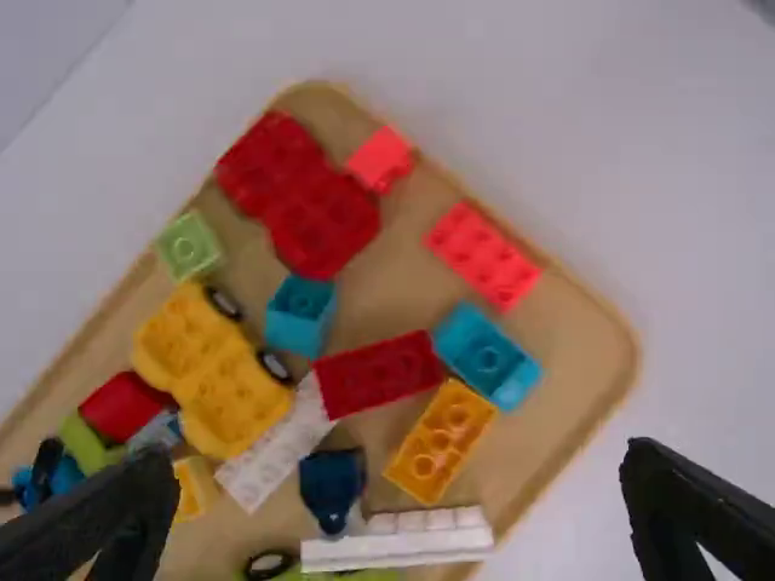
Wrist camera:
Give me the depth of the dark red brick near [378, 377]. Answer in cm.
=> The camera is 25.2 cm from the dark red brick near [378, 377].
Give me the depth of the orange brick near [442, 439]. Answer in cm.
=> The camera is 25.6 cm from the orange brick near [442, 439].
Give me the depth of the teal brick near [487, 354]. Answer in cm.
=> The camera is 25.8 cm from the teal brick near [487, 354].
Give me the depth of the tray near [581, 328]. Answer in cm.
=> The camera is 27.5 cm from the tray near [581, 328].
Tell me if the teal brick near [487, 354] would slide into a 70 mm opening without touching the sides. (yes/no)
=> yes
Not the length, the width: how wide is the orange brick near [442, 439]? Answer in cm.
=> 3.3 cm, roughly.
